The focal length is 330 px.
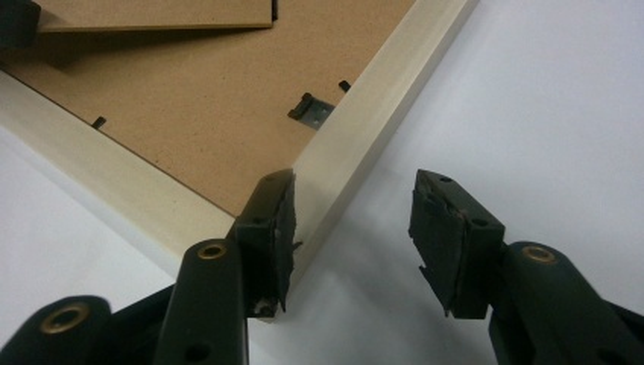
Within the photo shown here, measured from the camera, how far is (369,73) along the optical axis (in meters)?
0.149

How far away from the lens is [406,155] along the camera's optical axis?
14.6 centimetres

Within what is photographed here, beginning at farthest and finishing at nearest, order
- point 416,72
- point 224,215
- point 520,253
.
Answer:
point 416,72, point 224,215, point 520,253

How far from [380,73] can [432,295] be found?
3.72 inches

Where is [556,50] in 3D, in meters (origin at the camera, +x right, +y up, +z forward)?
(0.118, 0.066, 0.164)

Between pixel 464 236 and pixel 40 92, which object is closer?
pixel 464 236

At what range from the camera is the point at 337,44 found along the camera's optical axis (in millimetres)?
170

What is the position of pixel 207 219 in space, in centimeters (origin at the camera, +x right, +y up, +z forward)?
(-4.0, -1.3, 11.5)

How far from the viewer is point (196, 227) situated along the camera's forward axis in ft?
0.374

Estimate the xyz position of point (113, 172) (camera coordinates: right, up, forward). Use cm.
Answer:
(-8.6, 0.4, 13.5)

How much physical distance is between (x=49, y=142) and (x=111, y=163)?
0.046 m

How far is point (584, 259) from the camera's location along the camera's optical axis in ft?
0.385

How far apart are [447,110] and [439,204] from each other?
3.47 inches

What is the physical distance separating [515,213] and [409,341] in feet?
0.211

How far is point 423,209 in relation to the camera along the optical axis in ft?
0.302

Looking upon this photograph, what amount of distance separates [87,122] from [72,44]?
0.068 metres

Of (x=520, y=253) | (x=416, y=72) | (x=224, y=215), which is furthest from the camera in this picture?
(x=416, y=72)

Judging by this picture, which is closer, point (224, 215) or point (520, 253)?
point (520, 253)

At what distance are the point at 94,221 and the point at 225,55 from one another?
0.342ft

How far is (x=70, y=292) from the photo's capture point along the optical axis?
0.449ft

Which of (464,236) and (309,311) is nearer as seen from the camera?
(464,236)

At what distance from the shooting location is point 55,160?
146 mm

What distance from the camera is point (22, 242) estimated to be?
15.2 cm
